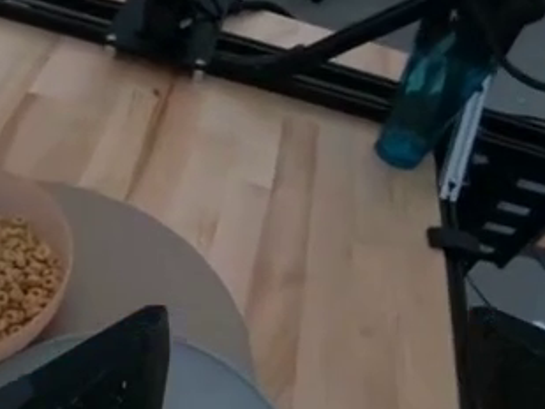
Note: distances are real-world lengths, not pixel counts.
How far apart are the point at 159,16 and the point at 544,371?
2.205ft

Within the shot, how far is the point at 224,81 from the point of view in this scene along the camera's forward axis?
0.732 meters

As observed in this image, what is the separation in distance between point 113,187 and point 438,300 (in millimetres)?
347

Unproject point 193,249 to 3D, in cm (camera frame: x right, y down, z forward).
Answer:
(-7.5, 4.3, 54.2)

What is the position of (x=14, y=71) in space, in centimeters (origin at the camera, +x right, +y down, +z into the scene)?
(-28.8, -14.8, 64.8)

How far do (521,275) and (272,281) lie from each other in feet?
5.452

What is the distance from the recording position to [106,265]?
19.90 inches

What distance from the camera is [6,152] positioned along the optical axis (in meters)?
0.566

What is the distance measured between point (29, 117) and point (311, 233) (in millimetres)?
321

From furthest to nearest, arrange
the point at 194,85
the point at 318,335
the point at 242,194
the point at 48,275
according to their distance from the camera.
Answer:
the point at 194,85 > the point at 242,194 > the point at 318,335 > the point at 48,275

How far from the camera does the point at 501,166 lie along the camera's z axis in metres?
0.774

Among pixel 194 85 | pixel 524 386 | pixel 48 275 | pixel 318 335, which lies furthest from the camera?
pixel 194 85

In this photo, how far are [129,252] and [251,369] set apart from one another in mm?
154

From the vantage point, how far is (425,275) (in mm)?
597

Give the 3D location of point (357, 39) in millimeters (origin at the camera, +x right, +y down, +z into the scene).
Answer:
(99, -193, 682)

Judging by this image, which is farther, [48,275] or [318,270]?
[318,270]

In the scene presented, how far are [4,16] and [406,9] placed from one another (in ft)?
1.570

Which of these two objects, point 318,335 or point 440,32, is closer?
point 318,335

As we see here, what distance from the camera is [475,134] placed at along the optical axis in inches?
27.31

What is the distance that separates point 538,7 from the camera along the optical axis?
0.606 meters

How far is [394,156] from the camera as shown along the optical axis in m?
0.703

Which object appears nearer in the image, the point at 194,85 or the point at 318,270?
the point at 318,270

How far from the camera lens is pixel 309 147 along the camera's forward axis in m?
0.689
